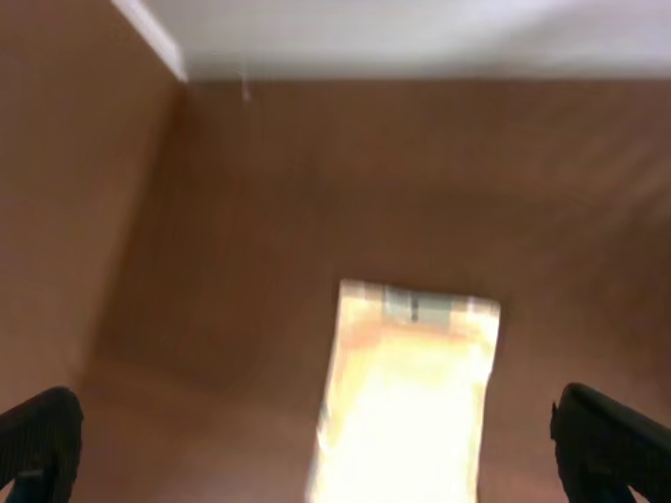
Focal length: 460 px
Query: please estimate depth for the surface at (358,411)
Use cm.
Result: 44.6
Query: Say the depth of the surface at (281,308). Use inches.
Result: 20.1
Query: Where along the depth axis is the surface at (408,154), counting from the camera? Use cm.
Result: 52.6
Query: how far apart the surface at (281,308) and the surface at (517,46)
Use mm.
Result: 389
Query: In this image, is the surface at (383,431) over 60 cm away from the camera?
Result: No.
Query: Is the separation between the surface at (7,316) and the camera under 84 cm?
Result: Yes.
